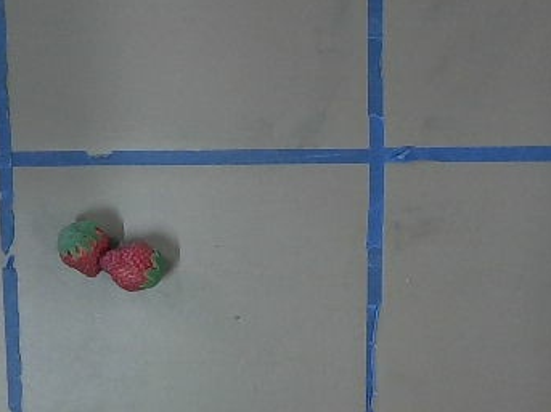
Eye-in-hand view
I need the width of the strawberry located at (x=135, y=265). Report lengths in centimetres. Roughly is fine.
The strawberry located at (x=135, y=265) is roughly 3 cm across.

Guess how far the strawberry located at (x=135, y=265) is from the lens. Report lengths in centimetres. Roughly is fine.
Looking through the camera, the strawberry located at (x=135, y=265) is about 47 cm away.

